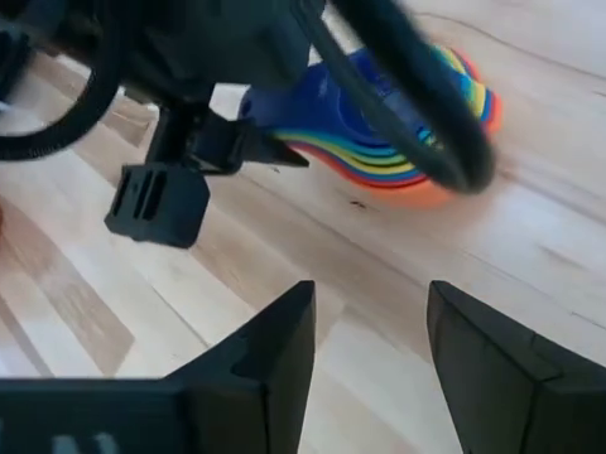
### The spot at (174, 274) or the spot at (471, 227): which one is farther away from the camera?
the spot at (174, 274)

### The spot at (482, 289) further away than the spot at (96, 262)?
no

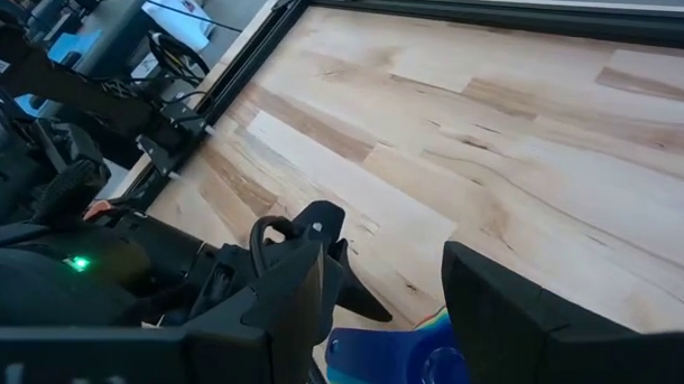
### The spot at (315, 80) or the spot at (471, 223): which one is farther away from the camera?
the spot at (315, 80)

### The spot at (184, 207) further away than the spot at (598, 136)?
yes

